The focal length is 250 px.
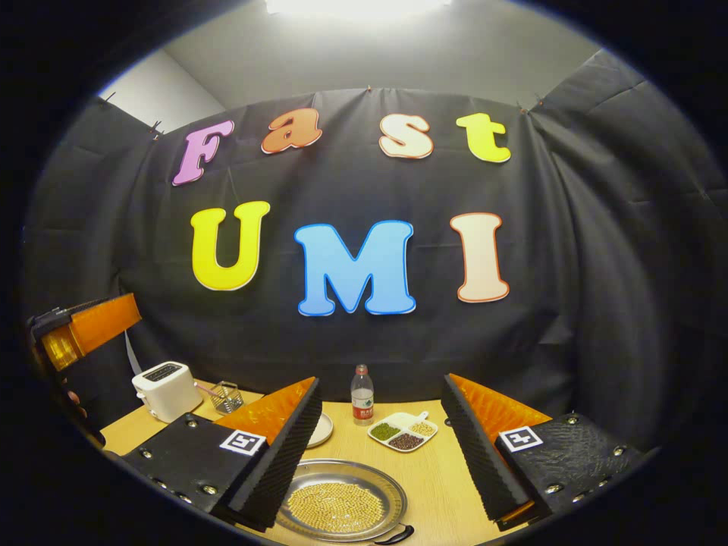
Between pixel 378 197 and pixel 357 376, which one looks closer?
pixel 357 376

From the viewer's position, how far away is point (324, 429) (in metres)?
0.55

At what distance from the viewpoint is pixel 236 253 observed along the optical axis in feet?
2.41

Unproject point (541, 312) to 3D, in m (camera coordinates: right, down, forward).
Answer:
(0.588, 0.148, 0.647)

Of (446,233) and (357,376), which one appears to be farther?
(446,233)

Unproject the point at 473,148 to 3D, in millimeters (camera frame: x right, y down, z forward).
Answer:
(396, -529, 725)

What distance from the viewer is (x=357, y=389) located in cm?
58.6

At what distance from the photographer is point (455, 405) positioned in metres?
0.11

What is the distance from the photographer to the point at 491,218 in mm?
696

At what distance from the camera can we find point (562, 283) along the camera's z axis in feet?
2.02

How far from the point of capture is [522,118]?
2.311ft

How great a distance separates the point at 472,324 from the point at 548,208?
1.813 ft

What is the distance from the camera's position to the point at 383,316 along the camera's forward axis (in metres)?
0.72

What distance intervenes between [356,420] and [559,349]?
2.307 feet

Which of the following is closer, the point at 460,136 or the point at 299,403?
the point at 299,403

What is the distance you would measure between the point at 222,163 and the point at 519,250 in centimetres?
113.6

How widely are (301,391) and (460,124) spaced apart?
40.96 inches

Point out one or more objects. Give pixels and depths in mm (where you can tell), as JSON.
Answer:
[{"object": "dish", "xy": [405, 435], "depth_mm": 500}, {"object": "pot", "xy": [340, 500]}, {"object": "toaster", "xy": [165, 388]}]
